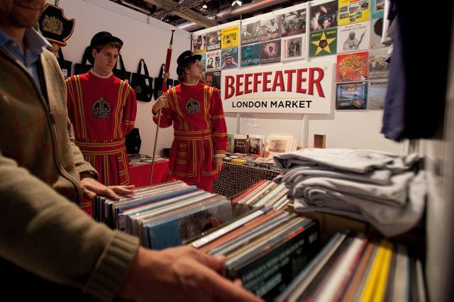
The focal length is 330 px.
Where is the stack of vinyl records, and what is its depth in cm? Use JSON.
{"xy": [359, 273], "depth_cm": 81.3}
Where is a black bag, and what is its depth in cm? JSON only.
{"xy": [142, 83], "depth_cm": 337.2}
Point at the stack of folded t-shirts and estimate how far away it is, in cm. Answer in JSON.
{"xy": [356, 185], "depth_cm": 91.0}
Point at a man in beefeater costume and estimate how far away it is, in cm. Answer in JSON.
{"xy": [103, 110], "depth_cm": 223.0}
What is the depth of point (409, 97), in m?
0.850
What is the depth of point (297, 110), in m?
2.884
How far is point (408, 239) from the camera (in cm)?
91.0
